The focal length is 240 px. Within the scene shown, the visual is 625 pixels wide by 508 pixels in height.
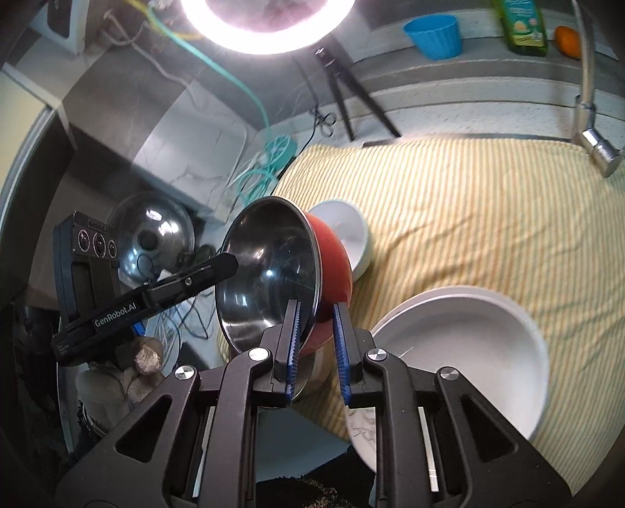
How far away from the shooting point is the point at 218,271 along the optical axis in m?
0.167

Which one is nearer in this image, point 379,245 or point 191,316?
point 379,245

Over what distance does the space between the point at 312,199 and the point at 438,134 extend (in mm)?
253

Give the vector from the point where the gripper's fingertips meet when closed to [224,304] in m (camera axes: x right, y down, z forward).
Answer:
(-0.070, 0.007, 0.046)

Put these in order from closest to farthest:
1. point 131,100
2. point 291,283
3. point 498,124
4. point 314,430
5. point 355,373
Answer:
1. point 355,373
2. point 291,283
3. point 498,124
4. point 131,100
5. point 314,430

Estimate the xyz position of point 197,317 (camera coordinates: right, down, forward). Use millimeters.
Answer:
(-305, 178, 562)

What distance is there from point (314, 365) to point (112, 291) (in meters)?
0.207

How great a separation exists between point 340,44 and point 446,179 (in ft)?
1.397

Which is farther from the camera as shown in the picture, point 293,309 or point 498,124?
point 498,124

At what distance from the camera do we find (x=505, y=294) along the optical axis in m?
0.181

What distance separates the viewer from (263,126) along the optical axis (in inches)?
26.04

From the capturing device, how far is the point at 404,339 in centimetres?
20.4

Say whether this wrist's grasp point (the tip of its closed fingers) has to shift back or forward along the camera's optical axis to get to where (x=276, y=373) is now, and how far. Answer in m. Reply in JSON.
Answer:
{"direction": "back", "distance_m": 0.057}

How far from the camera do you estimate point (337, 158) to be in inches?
16.55

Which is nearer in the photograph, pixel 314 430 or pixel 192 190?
pixel 192 190

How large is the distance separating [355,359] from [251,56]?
0.599 m

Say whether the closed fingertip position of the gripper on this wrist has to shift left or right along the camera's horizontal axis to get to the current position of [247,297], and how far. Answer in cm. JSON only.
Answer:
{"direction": "left", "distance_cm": 5.3}

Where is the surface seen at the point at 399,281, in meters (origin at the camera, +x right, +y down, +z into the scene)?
(0.098, 0.037, 0.261)

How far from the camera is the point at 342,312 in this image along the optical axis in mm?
111

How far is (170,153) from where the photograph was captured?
514 millimetres

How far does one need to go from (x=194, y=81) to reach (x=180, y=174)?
0.285 m

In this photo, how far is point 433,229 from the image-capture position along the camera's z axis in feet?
0.843

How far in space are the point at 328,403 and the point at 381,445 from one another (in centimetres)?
24.5

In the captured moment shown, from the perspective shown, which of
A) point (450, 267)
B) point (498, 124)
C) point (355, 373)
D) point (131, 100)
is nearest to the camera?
point (355, 373)

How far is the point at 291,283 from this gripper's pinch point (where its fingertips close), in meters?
0.046

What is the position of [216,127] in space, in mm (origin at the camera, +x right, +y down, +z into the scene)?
(-279, -352, 595)

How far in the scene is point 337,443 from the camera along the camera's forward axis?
0.618 m
